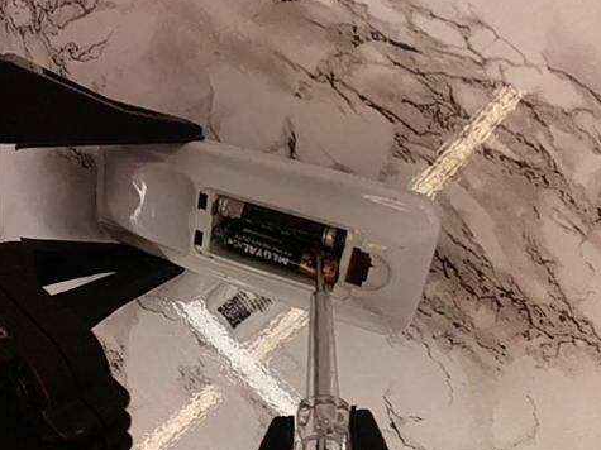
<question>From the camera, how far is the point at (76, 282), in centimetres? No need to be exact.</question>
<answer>19 centimetres</answer>
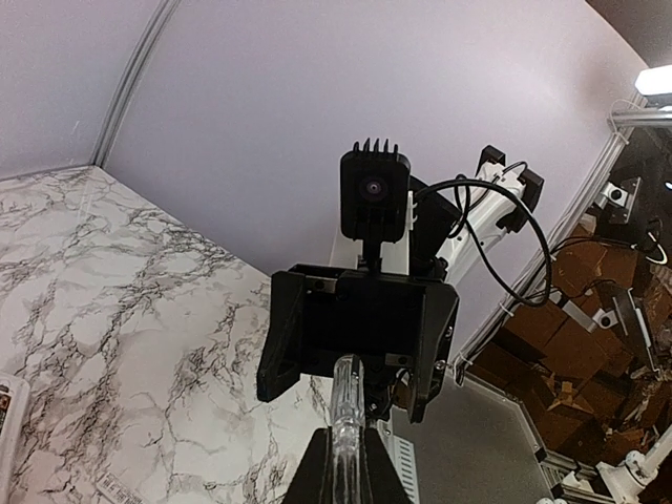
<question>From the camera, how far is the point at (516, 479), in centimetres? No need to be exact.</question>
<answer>52 centimetres</answer>
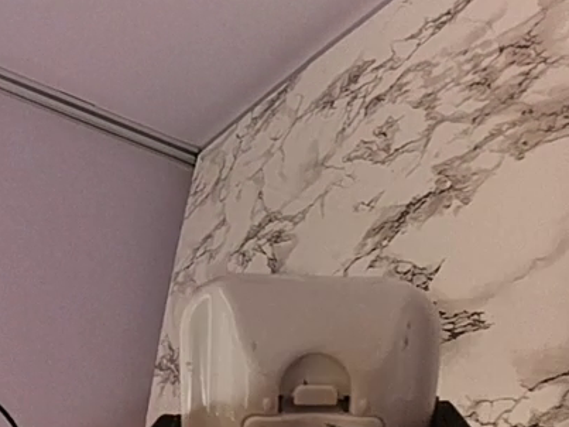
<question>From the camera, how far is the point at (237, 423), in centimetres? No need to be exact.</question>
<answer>8 centimetres</answer>
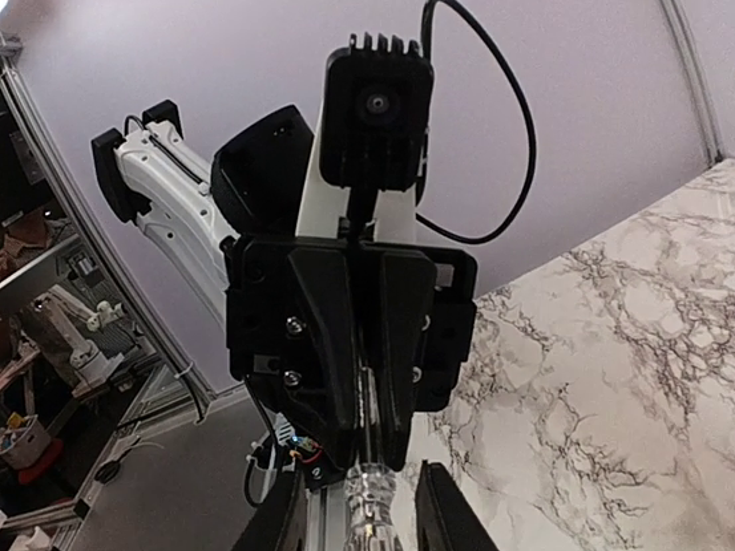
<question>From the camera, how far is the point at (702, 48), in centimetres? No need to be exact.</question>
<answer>56 centimetres</answer>
